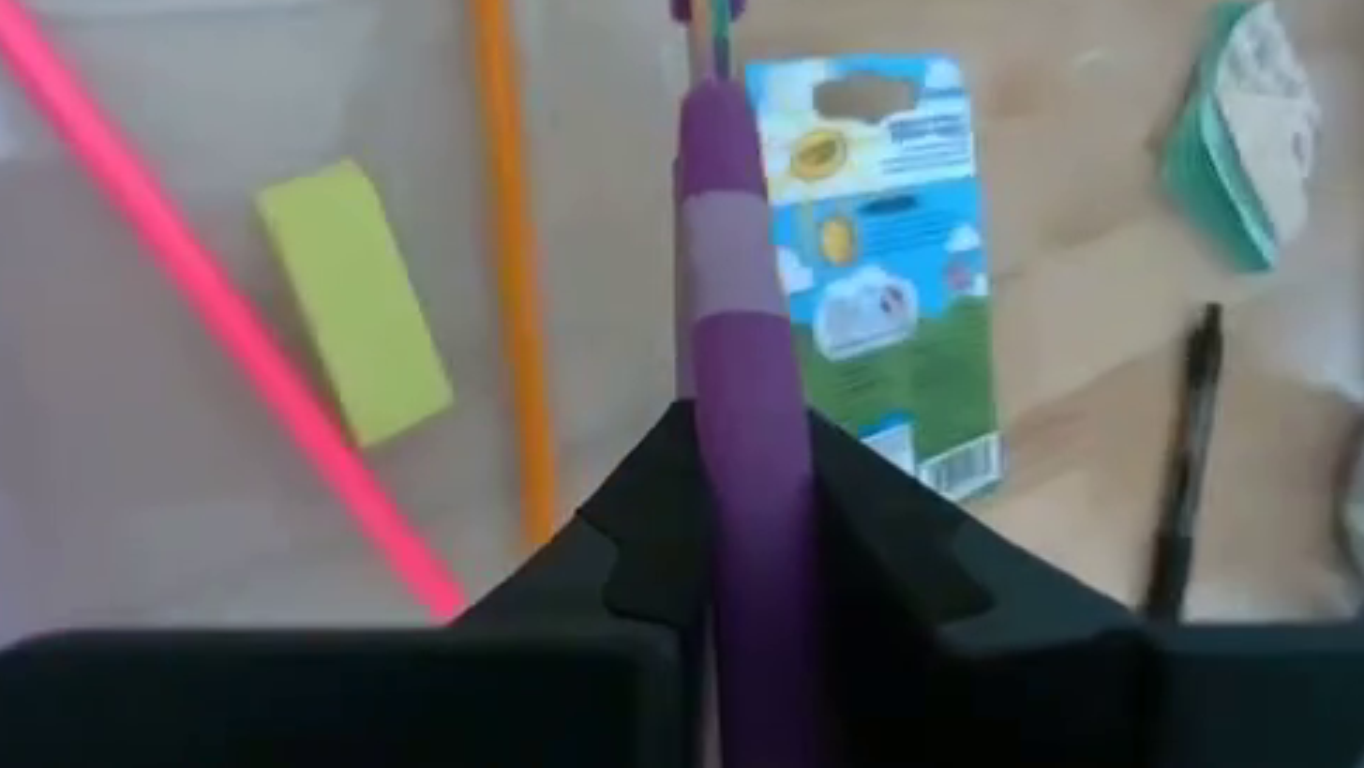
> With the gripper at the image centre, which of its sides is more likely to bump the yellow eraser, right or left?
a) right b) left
b) left
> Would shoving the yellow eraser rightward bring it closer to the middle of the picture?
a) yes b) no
a) yes
